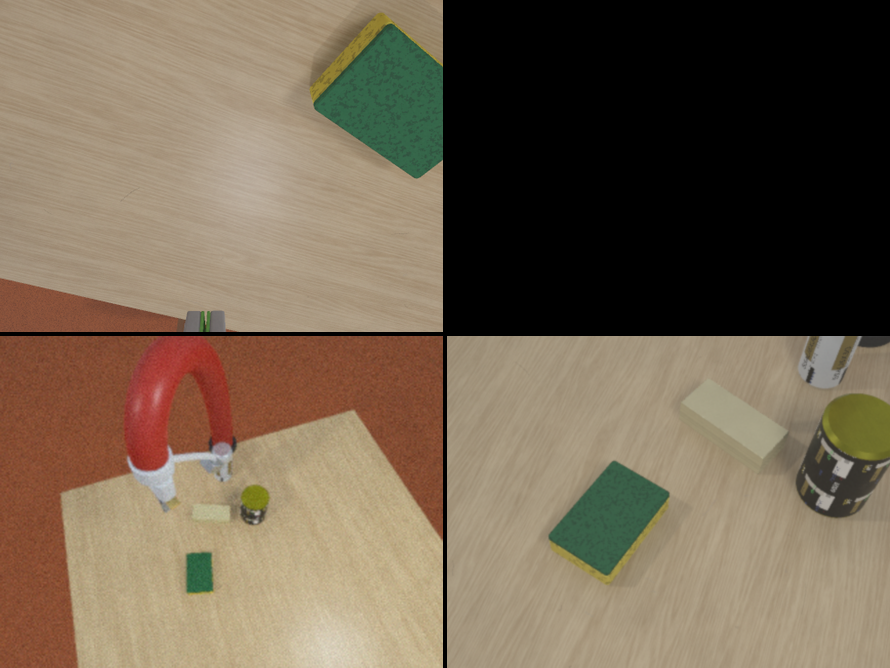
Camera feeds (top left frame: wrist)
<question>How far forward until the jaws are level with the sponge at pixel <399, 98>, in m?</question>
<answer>0.162 metres.</answer>
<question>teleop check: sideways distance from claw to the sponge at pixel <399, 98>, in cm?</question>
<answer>Right by 11.4 centimetres.</answer>
